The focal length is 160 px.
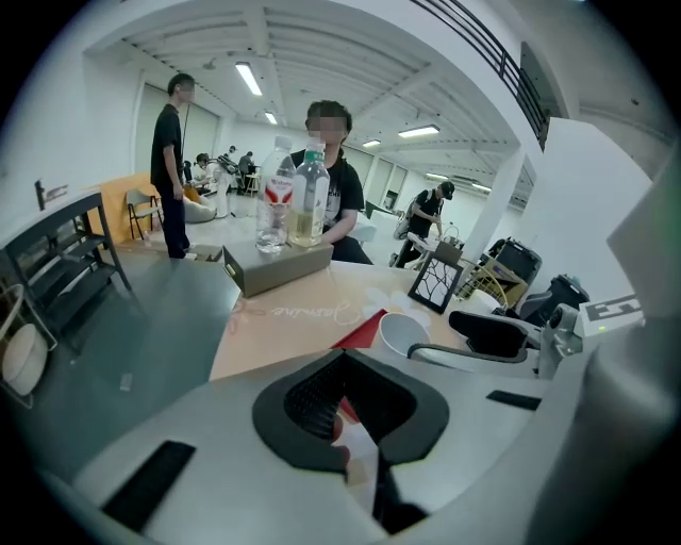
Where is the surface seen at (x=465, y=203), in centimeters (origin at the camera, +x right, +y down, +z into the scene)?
(397.3, -219.3, 420.3)

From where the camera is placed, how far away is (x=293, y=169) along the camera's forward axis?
254mm

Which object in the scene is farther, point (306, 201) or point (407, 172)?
point (407, 172)

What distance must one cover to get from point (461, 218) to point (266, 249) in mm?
5943

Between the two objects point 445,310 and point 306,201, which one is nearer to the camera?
point 306,201

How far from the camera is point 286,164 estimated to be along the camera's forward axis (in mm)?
239

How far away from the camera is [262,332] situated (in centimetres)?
22.8

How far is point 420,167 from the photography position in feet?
15.860

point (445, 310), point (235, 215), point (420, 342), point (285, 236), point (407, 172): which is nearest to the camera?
point (420, 342)

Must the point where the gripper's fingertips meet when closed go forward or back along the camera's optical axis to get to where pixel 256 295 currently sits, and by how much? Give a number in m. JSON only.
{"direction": "forward", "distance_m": 0.178}

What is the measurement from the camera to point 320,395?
7.6 cm

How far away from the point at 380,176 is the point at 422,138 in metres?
2.071

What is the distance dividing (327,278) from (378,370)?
1.086 ft

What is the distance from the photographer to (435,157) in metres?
3.700

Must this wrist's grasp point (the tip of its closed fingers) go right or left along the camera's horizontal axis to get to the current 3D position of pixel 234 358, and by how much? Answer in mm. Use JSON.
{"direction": "left", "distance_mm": 154}

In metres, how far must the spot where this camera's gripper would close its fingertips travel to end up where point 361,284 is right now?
0.307

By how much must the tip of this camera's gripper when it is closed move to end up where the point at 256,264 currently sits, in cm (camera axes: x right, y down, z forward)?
(-15.8, -6.6, 15.3)

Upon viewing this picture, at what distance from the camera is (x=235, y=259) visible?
25.7cm

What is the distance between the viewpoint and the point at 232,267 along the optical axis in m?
0.273

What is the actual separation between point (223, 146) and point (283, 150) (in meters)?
5.505

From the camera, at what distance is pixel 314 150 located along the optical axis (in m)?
0.284

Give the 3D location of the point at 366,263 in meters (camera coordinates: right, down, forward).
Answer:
(0.124, -0.042, 0.809)

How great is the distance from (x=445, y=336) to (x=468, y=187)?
6135 mm

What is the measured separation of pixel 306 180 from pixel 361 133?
5.326 meters

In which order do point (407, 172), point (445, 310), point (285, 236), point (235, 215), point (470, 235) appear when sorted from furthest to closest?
point (407, 172) → point (235, 215) → point (470, 235) → point (445, 310) → point (285, 236)

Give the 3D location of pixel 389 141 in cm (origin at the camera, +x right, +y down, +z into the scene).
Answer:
(144.7, -396.6, 396.7)

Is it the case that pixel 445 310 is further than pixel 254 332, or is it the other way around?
pixel 445 310
